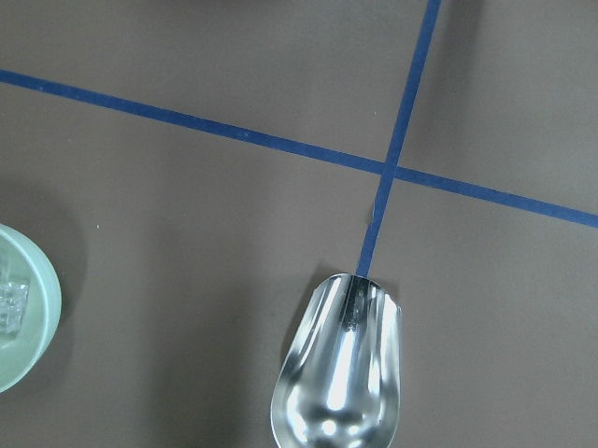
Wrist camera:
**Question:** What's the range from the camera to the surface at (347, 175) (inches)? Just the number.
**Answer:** 13.8

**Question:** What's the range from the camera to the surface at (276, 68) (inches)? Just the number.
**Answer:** 13.5

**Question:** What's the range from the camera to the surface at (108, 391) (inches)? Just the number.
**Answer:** 14.4

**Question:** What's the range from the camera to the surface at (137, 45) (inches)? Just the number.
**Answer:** 13.5

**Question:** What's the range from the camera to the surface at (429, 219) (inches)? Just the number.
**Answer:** 13.8

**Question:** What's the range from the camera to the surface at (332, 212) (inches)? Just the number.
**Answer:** 13.9

